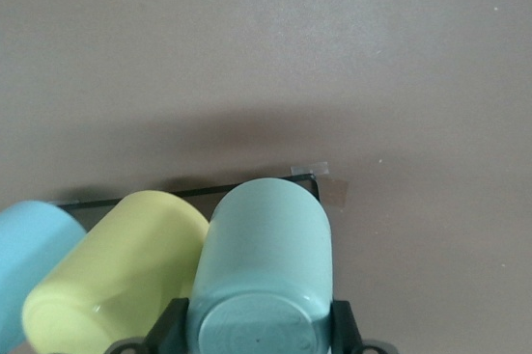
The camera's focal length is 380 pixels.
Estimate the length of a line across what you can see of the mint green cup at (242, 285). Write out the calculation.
True span ≈ 5.4 cm
Edge pixels: (194, 283), (331, 290)
Span in pixels = sqrt((331 - 194)^2 + (290 - 283)^2) = 137 px
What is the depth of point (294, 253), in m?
0.151
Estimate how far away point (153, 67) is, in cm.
28.0
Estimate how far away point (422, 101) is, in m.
0.290
